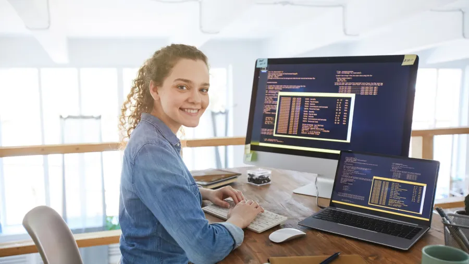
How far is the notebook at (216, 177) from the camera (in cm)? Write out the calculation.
Opposite edges: (194, 179), (241, 173)
Real size ≈ 19.6 cm
Apparent size = √((241 − 194)² + (179 − 173)²) = 47 px
Focal length ≈ 380 px
Distance = focal length × real size ÷ apparent size = 380 × 19.6 ÷ 47 = 158.5 cm
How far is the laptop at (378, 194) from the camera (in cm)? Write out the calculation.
Opposite edges: (299, 224), (439, 162)
Real size ≈ 43.1 cm
Apparent size = √((439 − 299)² + (224 − 162)²) = 153 px
Distance = focal length × real size ÷ apparent size = 380 × 43.1 ÷ 153 = 107.0 cm
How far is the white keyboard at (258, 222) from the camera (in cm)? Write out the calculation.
Opposite edges: (202, 207), (286, 219)
Real size ≈ 24.6 cm
Apparent size = √((286 − 202)² + (219 − 207)²) = 85 px
Distance = focal length × real size ÷ apparent size = 380 × 24.6 ÷ 85 = 110.0 cm
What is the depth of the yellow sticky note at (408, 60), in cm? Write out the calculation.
Opposite edges: (401, 65), (416, 55)
Real size ≈ 5.8 cm
Apparent size = √((416 − 401)² + (65 − 55)²) = 18 px
Distance = focal length × real size ÷ apparent size = 380 × 5.8 ÷ 18 = 122.4 cm
